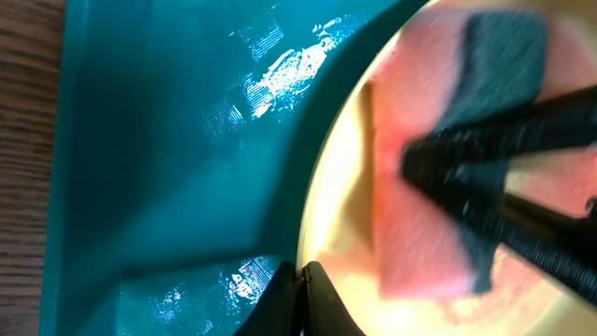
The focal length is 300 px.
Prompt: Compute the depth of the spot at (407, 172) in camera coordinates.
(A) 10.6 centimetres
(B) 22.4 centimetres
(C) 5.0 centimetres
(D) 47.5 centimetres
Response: (A) 10.6 centimetres

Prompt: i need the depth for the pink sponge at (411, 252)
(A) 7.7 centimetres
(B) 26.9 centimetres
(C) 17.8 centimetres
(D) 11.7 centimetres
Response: (D) 11.7 centimetres

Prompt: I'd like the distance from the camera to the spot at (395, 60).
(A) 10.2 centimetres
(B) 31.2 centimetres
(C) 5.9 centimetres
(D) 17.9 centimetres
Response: (A) 10.2 centimetres

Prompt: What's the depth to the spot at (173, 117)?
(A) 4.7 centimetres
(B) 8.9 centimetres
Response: (B) 8.9 centimetres

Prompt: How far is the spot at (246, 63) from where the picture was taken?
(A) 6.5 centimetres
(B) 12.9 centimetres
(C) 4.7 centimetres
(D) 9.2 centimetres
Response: (D) 9.2 centimetres

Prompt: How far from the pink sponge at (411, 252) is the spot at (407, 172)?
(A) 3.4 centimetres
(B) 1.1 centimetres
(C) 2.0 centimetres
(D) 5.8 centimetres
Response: (A) 3.4 centimetres

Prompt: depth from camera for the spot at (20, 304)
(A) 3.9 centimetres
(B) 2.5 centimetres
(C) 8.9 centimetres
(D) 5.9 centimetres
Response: (C) 8.9 centimetres

